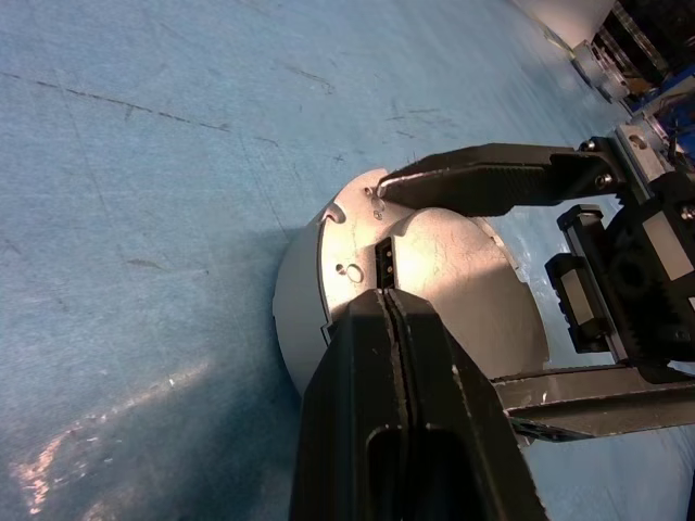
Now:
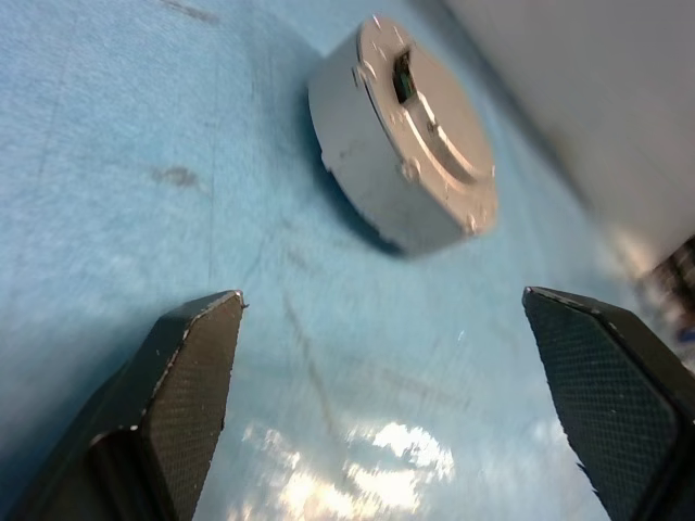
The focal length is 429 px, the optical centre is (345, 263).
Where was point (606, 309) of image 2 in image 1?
on the gripper
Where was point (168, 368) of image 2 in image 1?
on the gripper
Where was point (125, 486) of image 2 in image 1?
on the gripper
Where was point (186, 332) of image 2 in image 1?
on the gripper
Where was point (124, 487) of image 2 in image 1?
on the gripper
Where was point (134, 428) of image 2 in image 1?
on the gripper
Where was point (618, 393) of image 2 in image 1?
on the gripper
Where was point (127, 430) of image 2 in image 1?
on the gripper
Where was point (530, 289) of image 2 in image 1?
on the gripper
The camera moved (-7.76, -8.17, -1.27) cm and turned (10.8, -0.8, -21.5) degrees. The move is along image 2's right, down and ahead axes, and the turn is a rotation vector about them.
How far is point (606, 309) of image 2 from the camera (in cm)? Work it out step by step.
Match in image 1: it moves with the camera, so can't triangulate
Estimated depth ≈ 7.7 cm
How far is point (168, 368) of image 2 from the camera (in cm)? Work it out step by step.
Match in image 1: it moves with the camera, so can't triangulate
Estimated depth ≈ 6.6 cm
